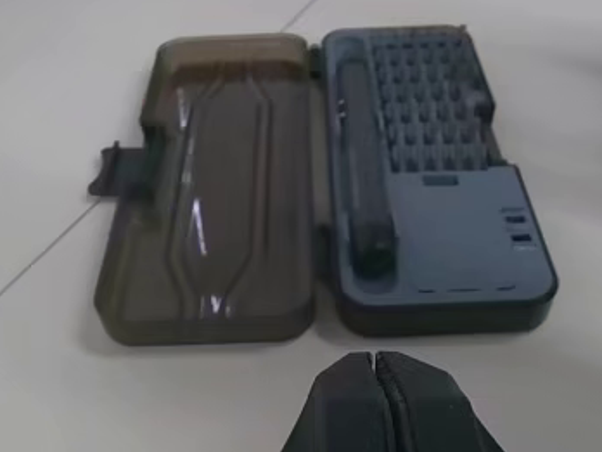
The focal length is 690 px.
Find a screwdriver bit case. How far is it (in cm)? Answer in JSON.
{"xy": [436, 250], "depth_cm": 25.2}
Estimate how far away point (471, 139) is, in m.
0.293
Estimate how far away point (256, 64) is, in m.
0.358
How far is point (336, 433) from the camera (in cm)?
7.0
